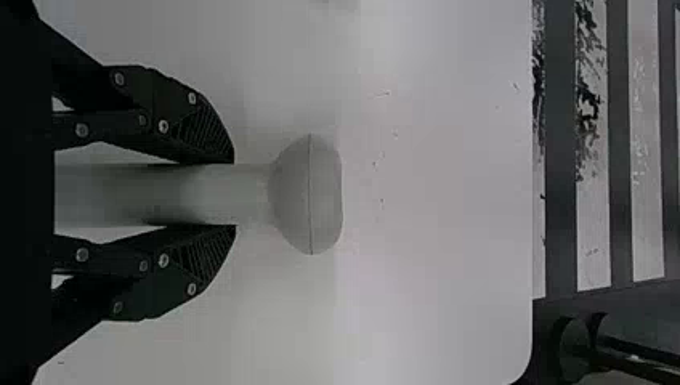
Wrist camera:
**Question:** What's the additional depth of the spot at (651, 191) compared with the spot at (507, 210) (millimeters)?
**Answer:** 2137 millimetres

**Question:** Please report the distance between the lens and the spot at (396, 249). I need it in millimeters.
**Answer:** 289 millimetres

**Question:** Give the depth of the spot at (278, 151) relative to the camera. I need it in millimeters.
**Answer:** 237 millimetres

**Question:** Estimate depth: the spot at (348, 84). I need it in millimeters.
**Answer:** 270 millimetres

